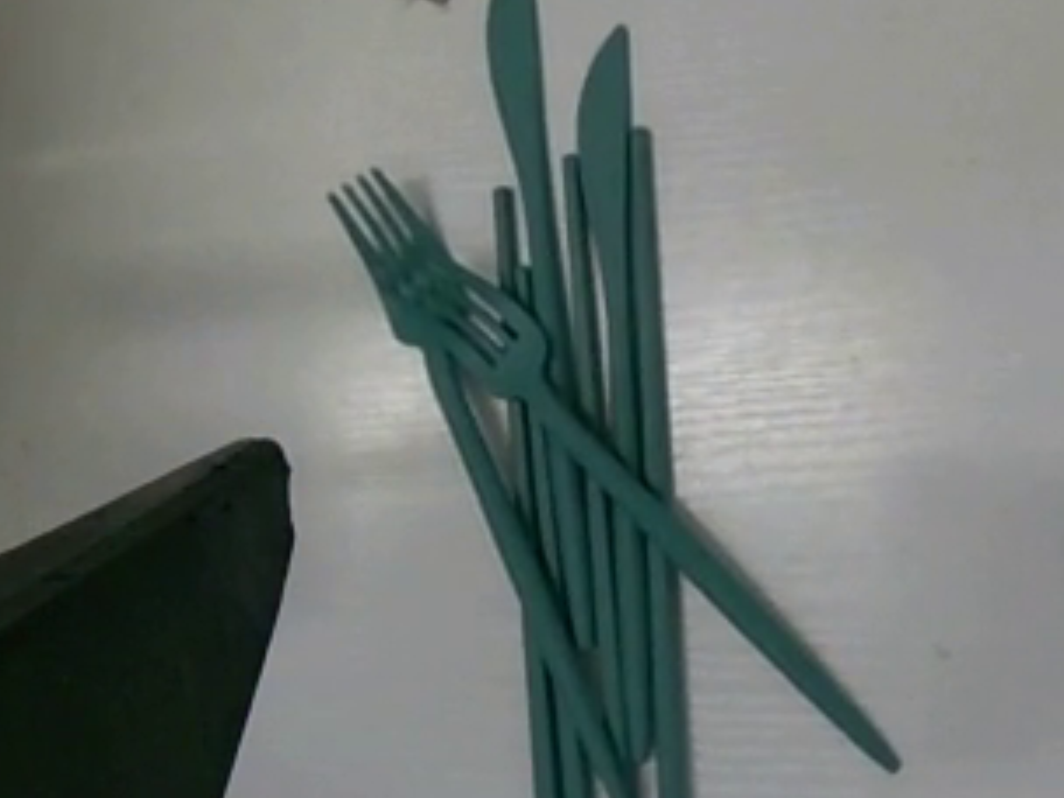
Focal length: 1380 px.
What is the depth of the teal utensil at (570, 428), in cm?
36.4
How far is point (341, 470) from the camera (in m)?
0.377
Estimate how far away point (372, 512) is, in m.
0.374
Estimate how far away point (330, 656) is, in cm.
37.4
